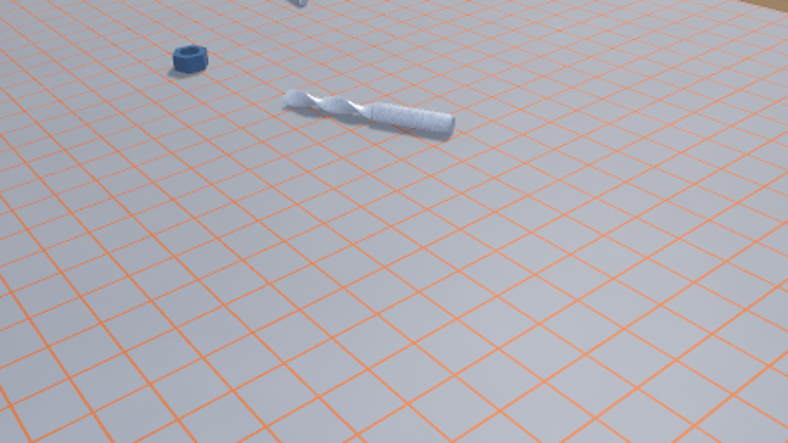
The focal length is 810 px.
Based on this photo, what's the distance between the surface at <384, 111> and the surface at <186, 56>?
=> 0.118 meters
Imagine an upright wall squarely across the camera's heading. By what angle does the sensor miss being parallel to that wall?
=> 33 deg
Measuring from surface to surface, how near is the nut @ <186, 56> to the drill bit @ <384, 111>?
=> 0.062 meters
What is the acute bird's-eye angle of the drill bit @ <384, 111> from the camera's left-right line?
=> 23 deg
